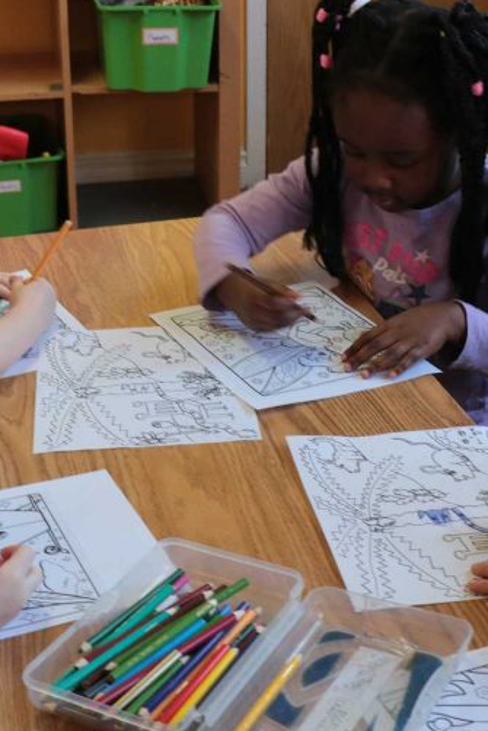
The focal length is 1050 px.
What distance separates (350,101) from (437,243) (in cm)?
24

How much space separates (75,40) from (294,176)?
6.37 feet

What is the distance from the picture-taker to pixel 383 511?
0.93 meters

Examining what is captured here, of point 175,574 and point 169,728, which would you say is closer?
point 169,728

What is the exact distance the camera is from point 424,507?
0.94 meters

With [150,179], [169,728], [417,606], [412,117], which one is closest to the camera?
[169,728]

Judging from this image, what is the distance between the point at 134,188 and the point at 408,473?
262cm

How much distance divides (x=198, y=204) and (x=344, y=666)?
2.70 m

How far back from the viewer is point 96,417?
108 cm

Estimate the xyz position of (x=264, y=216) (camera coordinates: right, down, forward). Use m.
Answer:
(0.03, -0.21, 1.51)

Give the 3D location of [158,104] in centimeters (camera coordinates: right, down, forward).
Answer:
(-28, -85, 344)

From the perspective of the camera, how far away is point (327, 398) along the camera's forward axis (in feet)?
3.69

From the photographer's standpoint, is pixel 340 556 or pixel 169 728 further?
pixel 340 556

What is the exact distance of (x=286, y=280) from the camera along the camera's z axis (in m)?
1.43

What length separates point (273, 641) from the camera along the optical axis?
0.75 meters

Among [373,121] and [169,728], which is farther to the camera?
[373,121]

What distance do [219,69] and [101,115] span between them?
24.5 inches

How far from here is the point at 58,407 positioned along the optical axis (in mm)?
1102

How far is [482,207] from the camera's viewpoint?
1.29 m

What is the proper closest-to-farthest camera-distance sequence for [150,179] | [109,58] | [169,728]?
[169,728]
[109,58]
[150,179]

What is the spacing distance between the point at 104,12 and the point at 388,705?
2355 millimetres

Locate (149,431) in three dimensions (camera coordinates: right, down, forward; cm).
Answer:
(-10, 7, 106)

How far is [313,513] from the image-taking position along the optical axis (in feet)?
3.03
